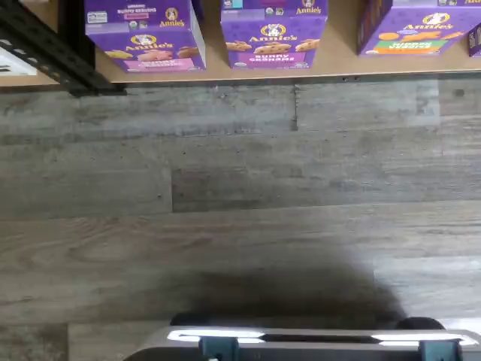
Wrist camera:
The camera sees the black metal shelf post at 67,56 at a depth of 66cm.
